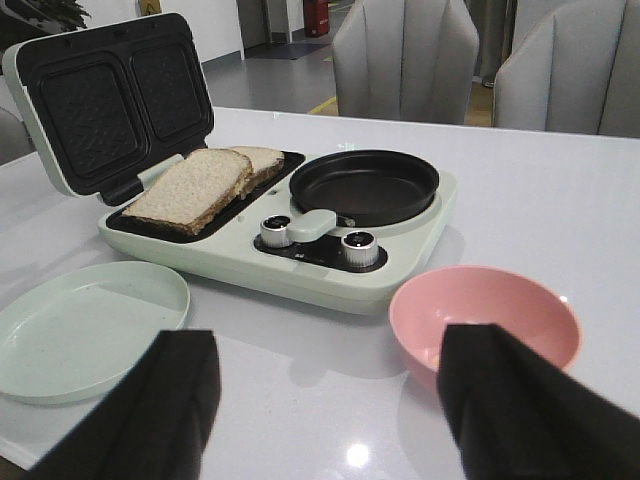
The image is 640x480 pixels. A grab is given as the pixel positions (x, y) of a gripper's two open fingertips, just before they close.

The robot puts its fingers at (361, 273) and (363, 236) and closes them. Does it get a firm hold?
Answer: Yes

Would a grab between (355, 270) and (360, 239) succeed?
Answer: Yes

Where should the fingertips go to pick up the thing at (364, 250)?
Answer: [[365, 274], [379, 239]]

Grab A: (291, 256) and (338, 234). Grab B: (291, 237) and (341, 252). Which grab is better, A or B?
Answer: B

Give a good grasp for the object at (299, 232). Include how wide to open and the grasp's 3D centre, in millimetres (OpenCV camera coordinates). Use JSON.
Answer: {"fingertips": [[290, 269], [337, 225]], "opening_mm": 82, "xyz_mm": [-2, 16, 443]}

